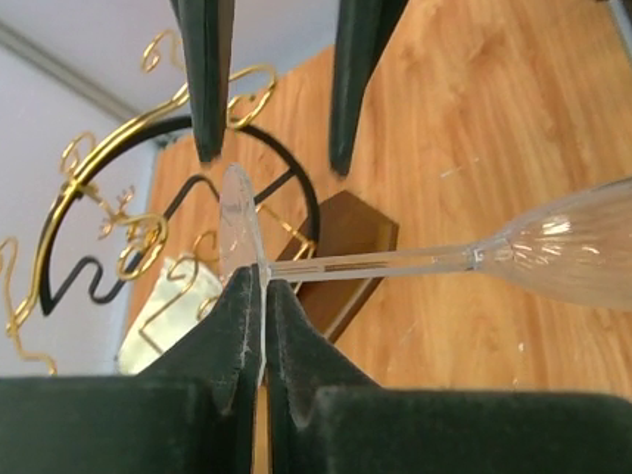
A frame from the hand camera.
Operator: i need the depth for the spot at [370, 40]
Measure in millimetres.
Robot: about 122 millimetres
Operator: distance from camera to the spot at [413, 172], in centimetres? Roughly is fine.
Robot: about 61 centimetres
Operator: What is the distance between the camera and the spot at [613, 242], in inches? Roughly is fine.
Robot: about 7 inches
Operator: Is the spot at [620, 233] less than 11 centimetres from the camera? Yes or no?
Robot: no
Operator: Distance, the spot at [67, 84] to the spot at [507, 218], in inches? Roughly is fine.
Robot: about 29 inches
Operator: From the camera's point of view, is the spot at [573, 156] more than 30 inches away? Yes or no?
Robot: no
